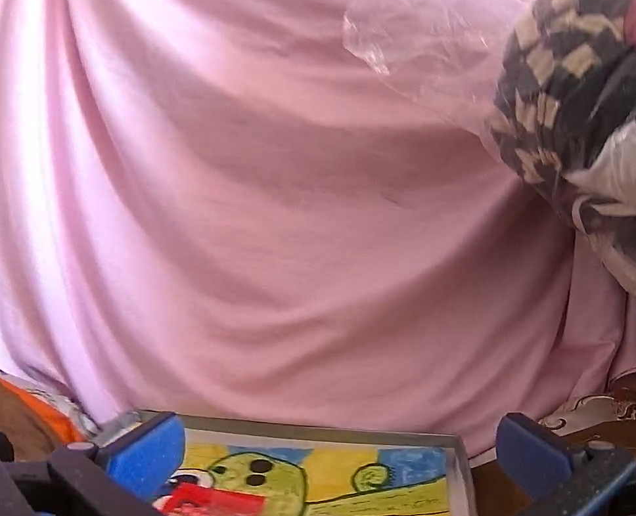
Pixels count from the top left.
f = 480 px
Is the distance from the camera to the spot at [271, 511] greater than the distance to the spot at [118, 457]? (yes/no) Yes.
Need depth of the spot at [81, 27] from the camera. I'd say 55.2 cm.
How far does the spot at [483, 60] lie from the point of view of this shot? I'd estimate 39.2 cm.
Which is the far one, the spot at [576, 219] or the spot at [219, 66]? That would be the spot at [219, 66].
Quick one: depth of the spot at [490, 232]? Depth: 48.8 cm.
